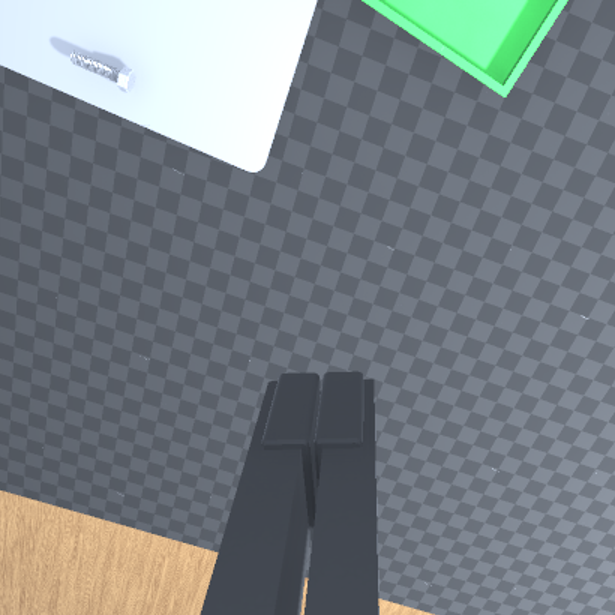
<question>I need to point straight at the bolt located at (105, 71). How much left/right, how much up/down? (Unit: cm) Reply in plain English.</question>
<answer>Shift it 15.1cm to the left and 4.9cm up.</answer>
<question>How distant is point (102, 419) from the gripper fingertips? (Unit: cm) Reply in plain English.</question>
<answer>It measures 43.9cm.</answer>
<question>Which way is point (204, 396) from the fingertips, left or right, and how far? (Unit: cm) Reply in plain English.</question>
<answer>Probably 12.6cm to the left.</answer>
